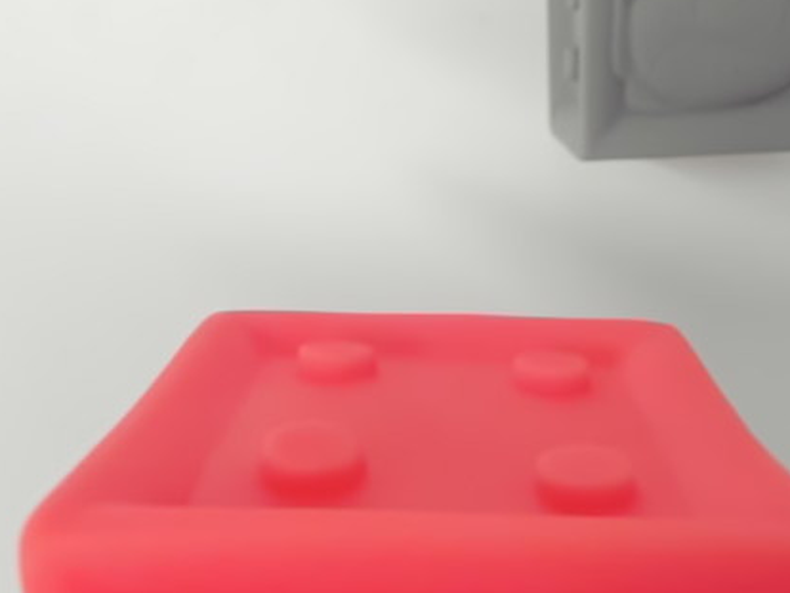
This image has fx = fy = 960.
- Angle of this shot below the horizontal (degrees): 76 degrees
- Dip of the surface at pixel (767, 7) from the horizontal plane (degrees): 2 degrees
